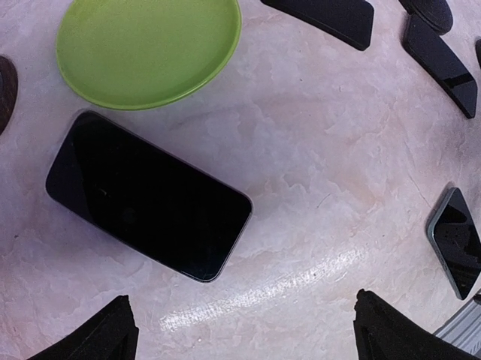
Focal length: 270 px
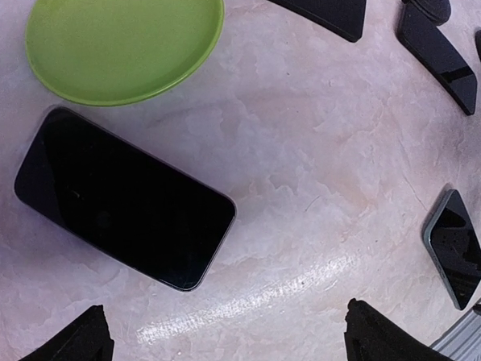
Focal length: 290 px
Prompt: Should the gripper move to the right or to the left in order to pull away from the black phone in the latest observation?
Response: Left

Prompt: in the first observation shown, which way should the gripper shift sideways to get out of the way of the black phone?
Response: Left

